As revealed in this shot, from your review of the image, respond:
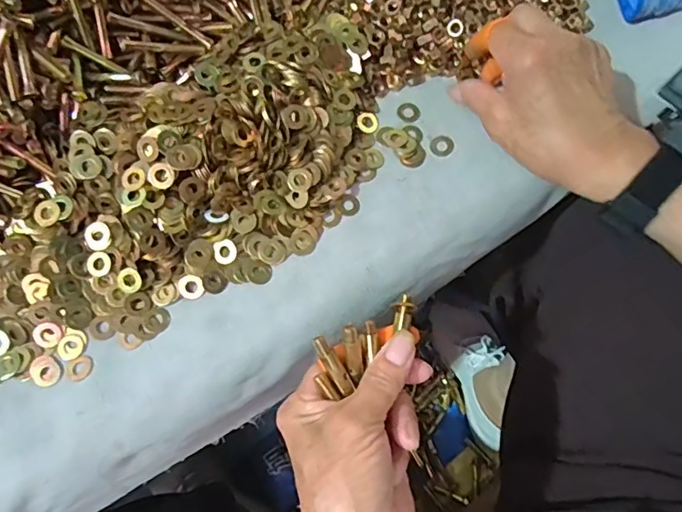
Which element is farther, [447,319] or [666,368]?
[447,319]

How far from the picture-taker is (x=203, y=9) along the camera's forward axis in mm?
399

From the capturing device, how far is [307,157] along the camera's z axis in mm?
374

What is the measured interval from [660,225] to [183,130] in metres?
0.302

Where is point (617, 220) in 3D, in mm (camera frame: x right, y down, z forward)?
(163, -21, 318)

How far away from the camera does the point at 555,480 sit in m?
0.443

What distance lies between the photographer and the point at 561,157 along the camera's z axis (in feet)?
1.054

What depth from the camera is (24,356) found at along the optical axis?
13.90 inches

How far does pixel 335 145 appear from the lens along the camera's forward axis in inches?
14.85

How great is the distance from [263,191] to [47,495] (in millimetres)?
236

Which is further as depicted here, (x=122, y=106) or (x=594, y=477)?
(x=594, y=477)

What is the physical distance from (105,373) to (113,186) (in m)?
0.123

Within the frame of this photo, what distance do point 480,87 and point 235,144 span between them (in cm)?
17.0

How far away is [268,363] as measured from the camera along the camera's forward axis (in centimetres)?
35.9

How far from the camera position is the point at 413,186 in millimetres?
386

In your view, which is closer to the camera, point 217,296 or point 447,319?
point 217,296

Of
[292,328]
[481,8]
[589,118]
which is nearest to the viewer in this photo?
[589,118]

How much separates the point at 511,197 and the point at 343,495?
24.1cm

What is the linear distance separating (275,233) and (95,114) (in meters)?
0.144

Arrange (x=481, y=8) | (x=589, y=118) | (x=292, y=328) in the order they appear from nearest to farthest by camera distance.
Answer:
(x=589, y=118)
(x=292, y=328)
(x=481, y=8)

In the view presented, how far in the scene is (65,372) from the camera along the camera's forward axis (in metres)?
0.350

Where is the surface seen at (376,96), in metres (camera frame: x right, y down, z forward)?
(0.027, -0.122, 0.412)

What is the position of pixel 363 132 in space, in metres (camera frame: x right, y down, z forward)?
(0.017, -0.092, 0.400)
